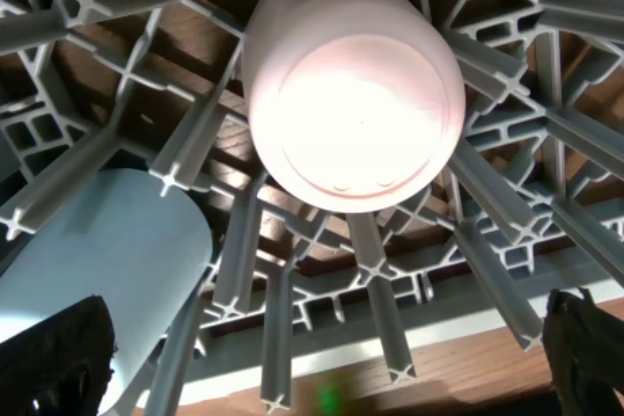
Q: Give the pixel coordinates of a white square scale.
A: not found
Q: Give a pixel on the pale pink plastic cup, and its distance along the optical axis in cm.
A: (352, 86), 10.7 cm
